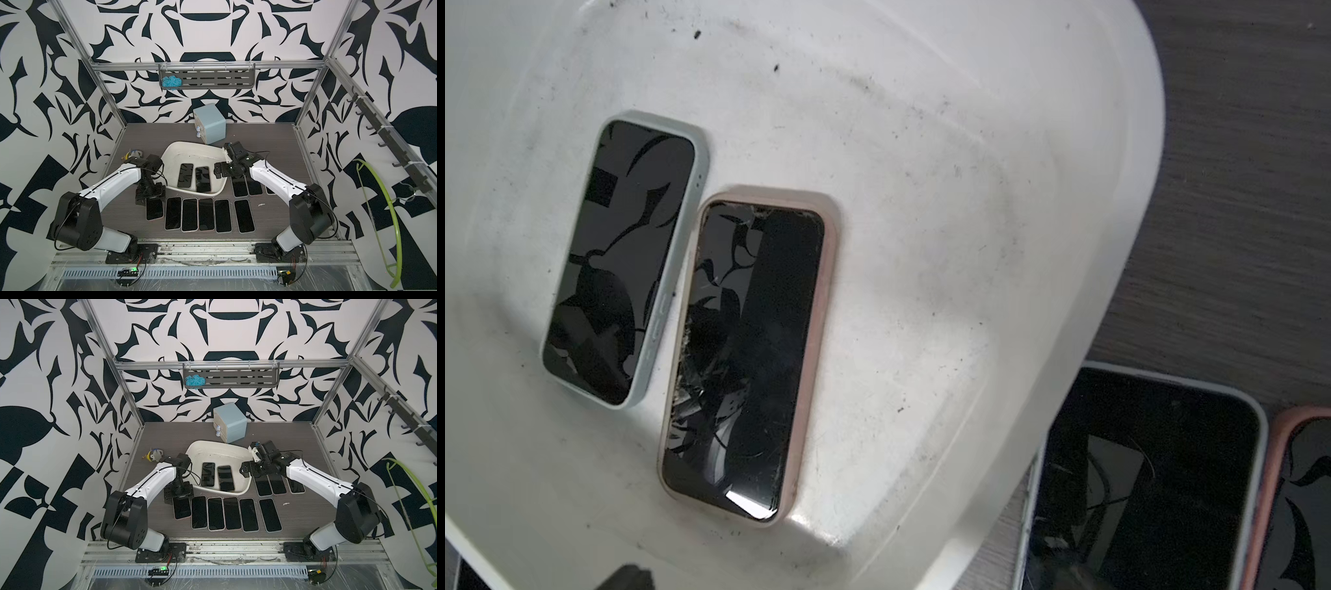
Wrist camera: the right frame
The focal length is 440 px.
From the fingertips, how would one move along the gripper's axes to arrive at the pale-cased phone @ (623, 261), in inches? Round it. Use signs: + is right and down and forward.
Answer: [-6, 0, 7]
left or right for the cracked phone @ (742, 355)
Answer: left
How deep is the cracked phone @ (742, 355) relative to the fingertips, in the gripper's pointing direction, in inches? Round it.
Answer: 5
